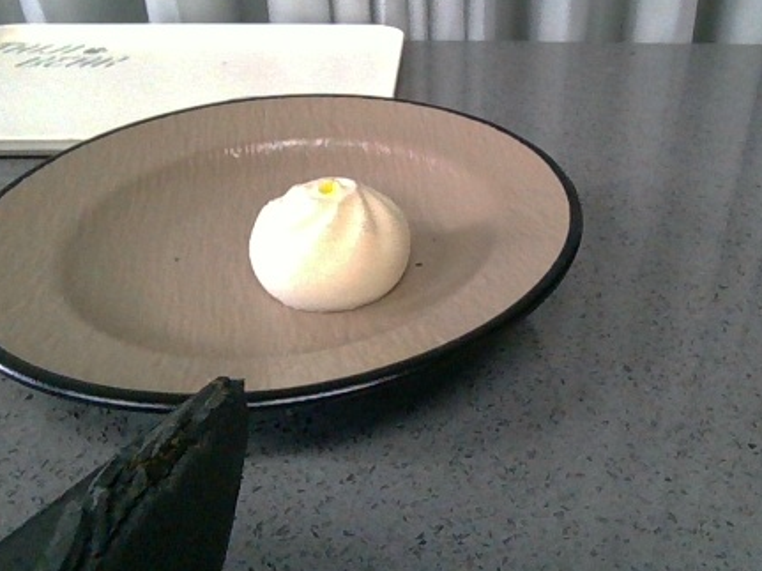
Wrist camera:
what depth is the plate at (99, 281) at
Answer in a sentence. It's roughly 0.253 m from the lens.
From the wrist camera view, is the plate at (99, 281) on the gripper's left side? yes
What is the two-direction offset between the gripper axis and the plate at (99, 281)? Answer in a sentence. Go 0.139 m to the left and 0.070 m down.
